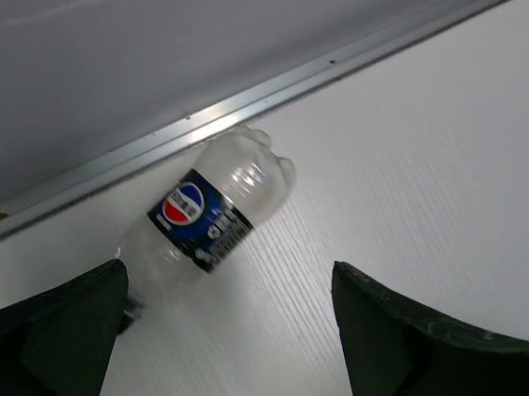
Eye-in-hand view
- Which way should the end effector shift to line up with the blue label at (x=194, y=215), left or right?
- Left.
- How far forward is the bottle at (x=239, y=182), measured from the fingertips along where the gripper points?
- About 77 mm.
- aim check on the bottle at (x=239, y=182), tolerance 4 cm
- Yes.
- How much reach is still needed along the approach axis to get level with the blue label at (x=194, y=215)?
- About 58 mm.
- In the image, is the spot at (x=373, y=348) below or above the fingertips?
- Below.
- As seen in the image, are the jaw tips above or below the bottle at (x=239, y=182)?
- Below.
